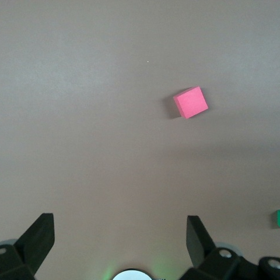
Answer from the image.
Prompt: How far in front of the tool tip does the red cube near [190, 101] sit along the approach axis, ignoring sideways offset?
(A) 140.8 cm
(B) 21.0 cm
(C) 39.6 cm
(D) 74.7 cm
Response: C

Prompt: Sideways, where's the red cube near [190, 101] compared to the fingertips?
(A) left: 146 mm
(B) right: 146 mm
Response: B

